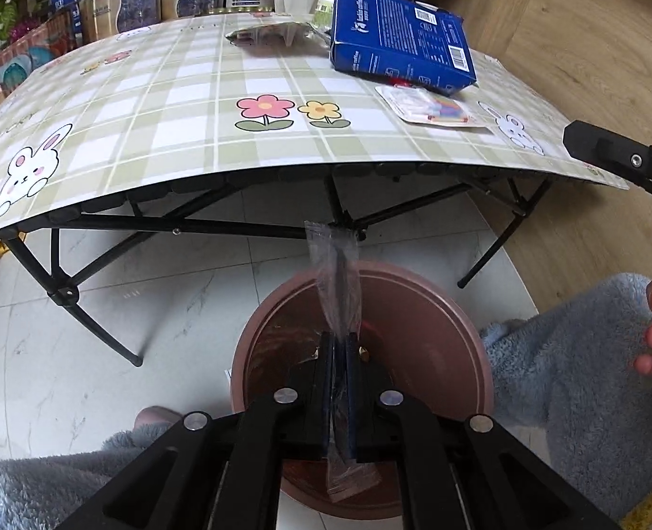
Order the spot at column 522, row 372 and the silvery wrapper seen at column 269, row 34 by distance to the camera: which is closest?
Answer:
the silvery wrapper seen at column 269, row 34
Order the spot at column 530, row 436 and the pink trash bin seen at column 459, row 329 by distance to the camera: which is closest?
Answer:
the pink trash bin seen at column 459, row 329
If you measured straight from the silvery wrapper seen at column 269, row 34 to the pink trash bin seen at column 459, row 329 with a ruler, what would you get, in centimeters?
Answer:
approx. 38.1 cm
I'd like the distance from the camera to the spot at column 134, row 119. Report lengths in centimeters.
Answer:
approx. 16.0 cm
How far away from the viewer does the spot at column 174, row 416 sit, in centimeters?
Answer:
approx. 44.9 cm
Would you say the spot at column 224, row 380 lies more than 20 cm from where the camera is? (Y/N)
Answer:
Y
